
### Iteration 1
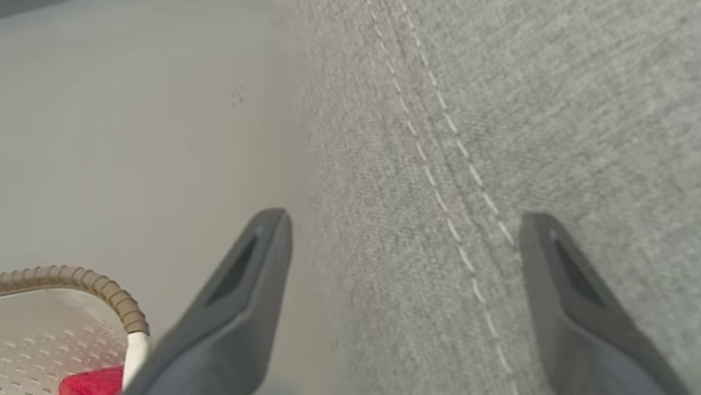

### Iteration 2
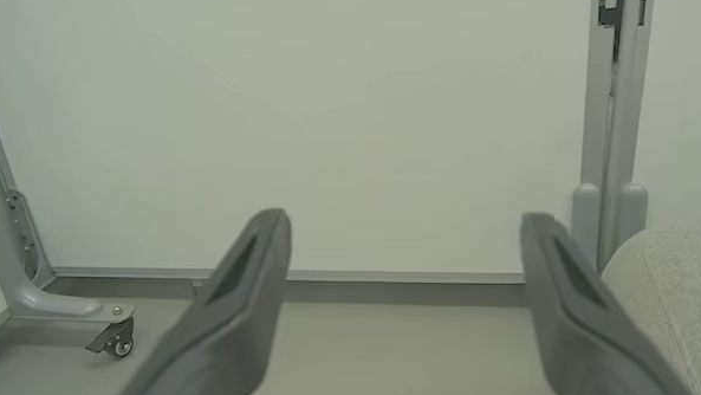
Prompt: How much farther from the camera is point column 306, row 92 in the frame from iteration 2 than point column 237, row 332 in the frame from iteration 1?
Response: 78.3 centimeters

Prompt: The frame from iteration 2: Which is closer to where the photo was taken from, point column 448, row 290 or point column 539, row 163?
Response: point column 539, row 163

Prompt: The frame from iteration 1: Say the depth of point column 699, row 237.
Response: 8.3 centimeters

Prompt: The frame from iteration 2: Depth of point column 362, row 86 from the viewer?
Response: 84.6 centimeters

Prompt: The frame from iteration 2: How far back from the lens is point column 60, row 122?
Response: 96.8 centimeters

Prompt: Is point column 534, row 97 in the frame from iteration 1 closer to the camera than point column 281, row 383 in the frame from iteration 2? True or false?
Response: true

